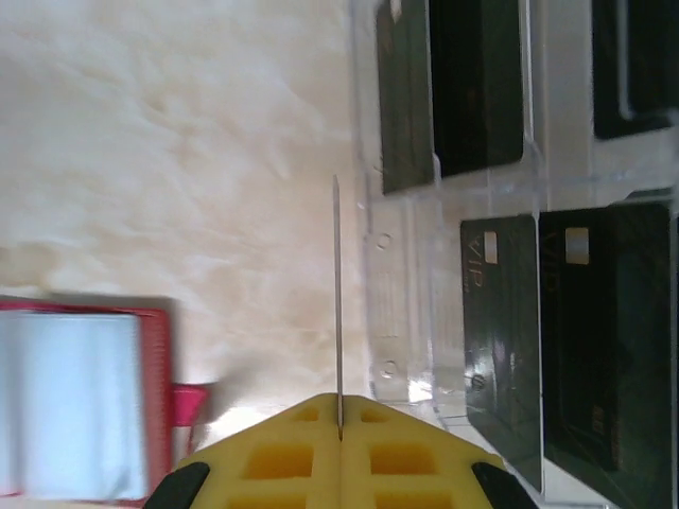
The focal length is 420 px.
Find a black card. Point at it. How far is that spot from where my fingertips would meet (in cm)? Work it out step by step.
Where the fingertips would meet: pixel (342, 416), depth ≈ 9.3 cm
Black card: pixel (605, 257), depth ≈ 11.6 cm
Forward = object depth - fingertip depth = 11.6 - 9.3 = 2.3 cm
Right of the fingertips ≈ 7.4 cm
Down from the fingertips ≈ -3.6 cm
Distance = sqrt(forward^2 + right^2 + down^2) = sqrt(2.3^2 + 7.4^2 + (-3.6)^2) = 8.5 cm
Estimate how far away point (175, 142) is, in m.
0.205
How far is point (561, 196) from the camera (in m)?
0.138
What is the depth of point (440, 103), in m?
0.155
